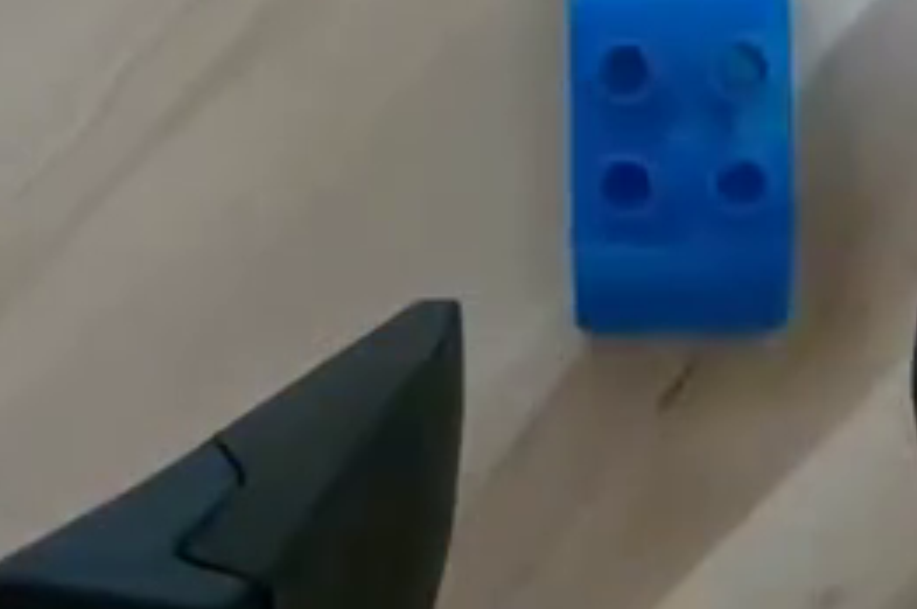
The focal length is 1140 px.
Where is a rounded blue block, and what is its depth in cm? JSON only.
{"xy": [677, 134], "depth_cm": 16.3}
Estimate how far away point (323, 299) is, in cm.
18.5
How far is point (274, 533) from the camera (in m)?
0.06
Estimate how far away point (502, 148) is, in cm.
18.4
